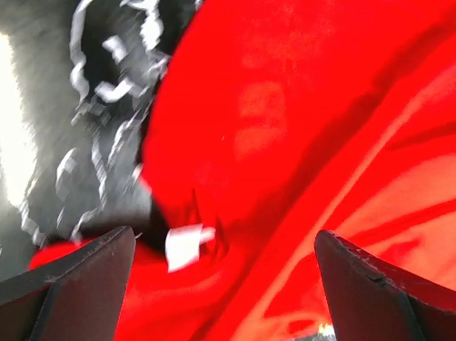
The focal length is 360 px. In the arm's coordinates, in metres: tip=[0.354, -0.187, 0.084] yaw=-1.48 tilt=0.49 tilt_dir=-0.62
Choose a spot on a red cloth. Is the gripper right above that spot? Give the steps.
Red cloth: pixel (342, 102)
Going straight down, the gripper lands at: (186, 170)
Gap right in the picture ≈ 0.101 m
Gap up in the picture ≈ 0.033 m
Picture right, in the arm's axes = (cos(yaw), sin(yaw)) = (cos(-1.48), sin(-1.48)) = (0.091, -0.996)
Picture up, in the arm's axes = (-sin(yaw), cos(yaw)) = (0.996, 0.091)
Move = gap right × picture right + gap up × picture up = 0.101 × (0.091, -0.996) + 0.033 × (0.996, 0.091) = (0.042, -0.098) m
Target = tip + move = (0.354, -0.187) + (0.042, -0.098) = (0.396, -0.285) m
Distance to move = √(0.042² + (-0.098)²) = 0.107 m
Lined up (within 0.02 m)? 0.107 ≥ 0.02, so no
